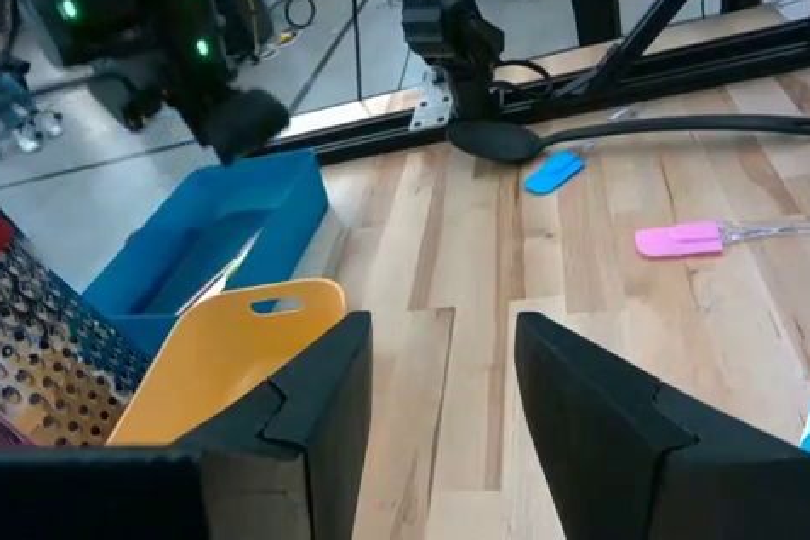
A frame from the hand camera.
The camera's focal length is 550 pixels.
[request] The distance from the gripper fingertips to the pink spatula is what? Give it in inches. Just the number.
[reply] 15.0
